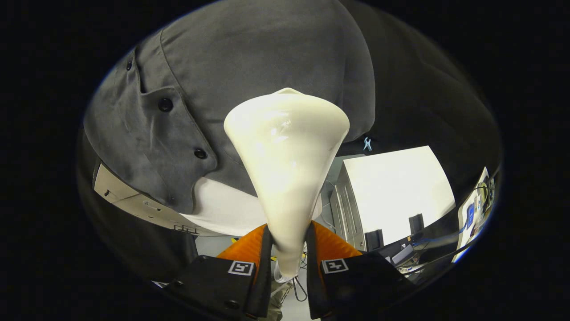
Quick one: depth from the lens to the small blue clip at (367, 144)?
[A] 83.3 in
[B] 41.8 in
B
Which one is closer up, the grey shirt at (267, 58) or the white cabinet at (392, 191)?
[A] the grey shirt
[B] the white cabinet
A
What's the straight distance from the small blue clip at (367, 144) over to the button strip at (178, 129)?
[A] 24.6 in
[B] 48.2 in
B
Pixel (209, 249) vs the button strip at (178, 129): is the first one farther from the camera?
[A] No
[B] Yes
B
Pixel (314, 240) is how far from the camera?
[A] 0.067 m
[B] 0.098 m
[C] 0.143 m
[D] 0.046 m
B
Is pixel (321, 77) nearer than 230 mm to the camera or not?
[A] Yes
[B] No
A
